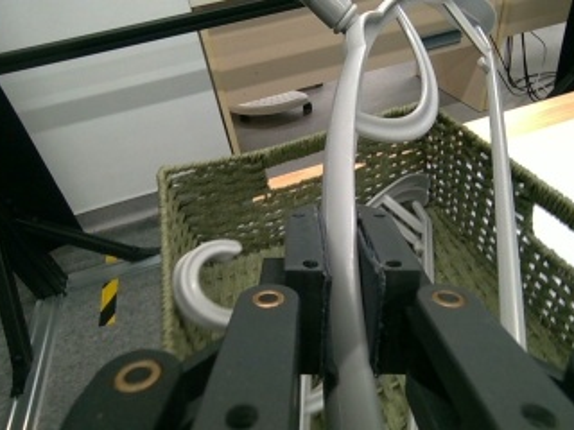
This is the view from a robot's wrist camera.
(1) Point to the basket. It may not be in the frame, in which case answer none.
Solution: 221,192
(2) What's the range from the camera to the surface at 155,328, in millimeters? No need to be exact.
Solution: 1126
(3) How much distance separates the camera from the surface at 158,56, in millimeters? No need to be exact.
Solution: 1253
